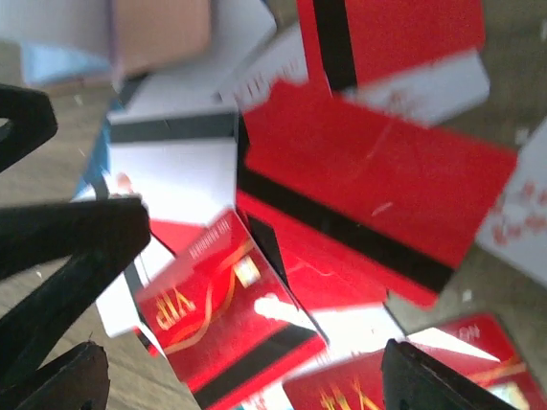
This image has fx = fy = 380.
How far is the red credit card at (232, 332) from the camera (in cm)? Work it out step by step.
Real size ≈ 7.4 cm
Opposite edges: (177, 253), (268, 382)
Size in pixels = √((268 − 177)² + (382 − 253)²) = 158 px
Distance = focal length × real size ÷ size in pixels = 380 × 7.4 ÷ 158 = 17.8 cm
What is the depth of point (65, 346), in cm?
26.6
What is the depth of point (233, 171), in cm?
16.0
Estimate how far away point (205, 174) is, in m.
0.17
